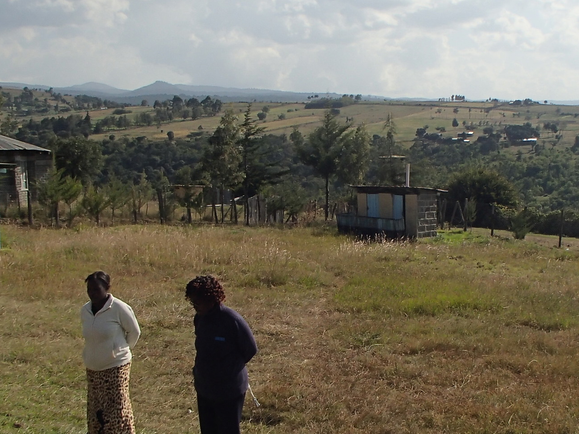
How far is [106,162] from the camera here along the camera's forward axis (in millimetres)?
50729

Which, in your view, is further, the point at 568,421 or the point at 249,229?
the point at 249,229

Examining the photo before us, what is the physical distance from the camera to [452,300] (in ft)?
38.0

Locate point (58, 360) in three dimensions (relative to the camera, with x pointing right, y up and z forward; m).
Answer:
(-2.78, -1.76, 8.70)

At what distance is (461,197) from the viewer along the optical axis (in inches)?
1335

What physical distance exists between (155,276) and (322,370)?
689 centimetres

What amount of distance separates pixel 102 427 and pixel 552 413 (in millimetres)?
4105

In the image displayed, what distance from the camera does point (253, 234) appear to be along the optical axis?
858 inches

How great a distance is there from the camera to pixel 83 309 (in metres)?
5.67

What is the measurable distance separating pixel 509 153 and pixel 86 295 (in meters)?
54.4

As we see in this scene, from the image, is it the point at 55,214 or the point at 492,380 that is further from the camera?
the point at 55,214

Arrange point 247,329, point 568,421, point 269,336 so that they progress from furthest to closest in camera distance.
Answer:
1. point 269,336
2. point 568,421
3. point 247,329

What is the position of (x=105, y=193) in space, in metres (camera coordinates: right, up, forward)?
(-7.06, 0.87, 27.85)

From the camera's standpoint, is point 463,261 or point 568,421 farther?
point 463,261

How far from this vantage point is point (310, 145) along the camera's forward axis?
32.2 m

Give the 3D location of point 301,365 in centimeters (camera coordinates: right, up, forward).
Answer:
(15, -184, 848)

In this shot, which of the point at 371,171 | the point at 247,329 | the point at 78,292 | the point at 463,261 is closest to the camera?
the point at 247,329

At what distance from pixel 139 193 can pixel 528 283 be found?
2061 centimetres

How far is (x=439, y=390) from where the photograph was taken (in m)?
7.29

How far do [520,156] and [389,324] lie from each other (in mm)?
49944

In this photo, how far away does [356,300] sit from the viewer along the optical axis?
39.8 feet

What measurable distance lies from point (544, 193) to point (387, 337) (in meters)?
37.9

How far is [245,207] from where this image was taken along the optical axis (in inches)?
1156
